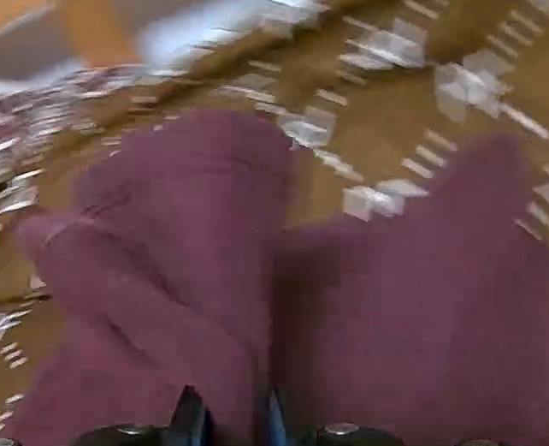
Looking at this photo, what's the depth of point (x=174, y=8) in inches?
21.9 inches
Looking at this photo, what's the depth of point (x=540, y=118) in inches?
10.5 inches
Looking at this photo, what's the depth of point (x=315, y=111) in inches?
13.6 inches
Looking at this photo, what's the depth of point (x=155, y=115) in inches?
16.0 inches
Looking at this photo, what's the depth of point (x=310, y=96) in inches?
13.8 inches
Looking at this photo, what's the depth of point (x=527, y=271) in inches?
7.8 inches
